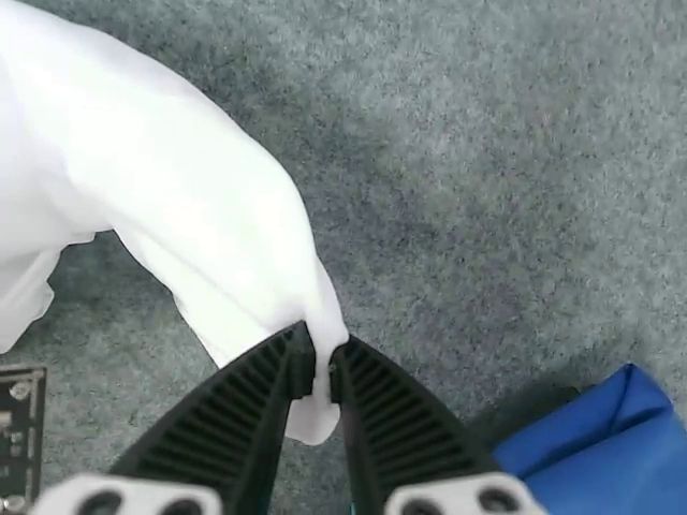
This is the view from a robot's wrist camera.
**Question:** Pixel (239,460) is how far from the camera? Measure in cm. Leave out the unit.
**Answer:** 8.4

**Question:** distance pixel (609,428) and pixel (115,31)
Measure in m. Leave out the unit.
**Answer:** 0.284

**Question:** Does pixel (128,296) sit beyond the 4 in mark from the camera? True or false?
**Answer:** True.

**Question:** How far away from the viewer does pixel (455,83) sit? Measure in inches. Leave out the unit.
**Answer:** 9.4

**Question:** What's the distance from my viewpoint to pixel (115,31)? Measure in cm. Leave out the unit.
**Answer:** 19.8

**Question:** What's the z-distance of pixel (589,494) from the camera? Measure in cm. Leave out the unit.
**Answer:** 21.8

